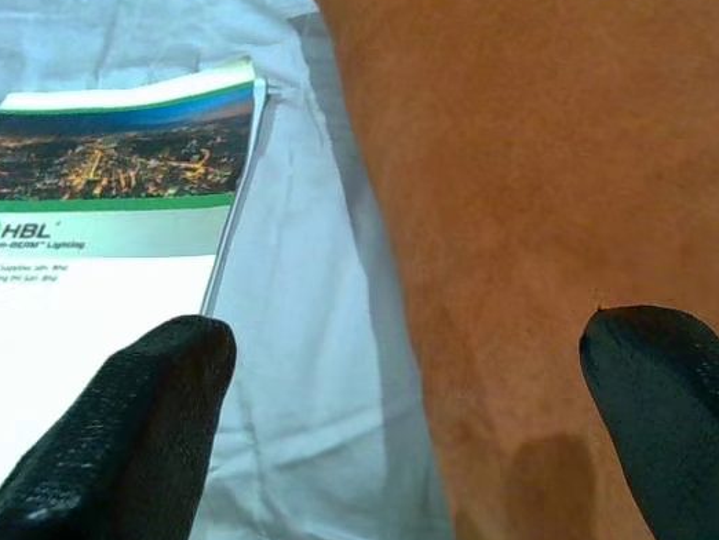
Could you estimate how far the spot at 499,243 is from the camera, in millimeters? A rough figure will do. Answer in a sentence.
Measured from the camera, the spot at 499,243 is 175 millimetres away.
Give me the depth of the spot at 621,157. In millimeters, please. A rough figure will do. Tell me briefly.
The depth of the spot at 621,157 is 169 millimetres.
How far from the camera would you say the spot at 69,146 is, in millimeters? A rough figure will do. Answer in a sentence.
The spot at 69,146 appears at a camera distance of 368 millimetres.
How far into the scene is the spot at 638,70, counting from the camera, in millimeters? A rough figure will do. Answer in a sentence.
In this image, the depth of the spot at 638,70 is roughly 180 millimetres.
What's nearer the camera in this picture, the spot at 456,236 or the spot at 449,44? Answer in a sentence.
Checking the spot at 456,236 against the spot at 449,44, the one with less depth is the spot at 456,236.
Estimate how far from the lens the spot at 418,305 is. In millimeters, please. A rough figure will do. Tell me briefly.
The camera depth at the spot at 418,305 is 193 millimetres.
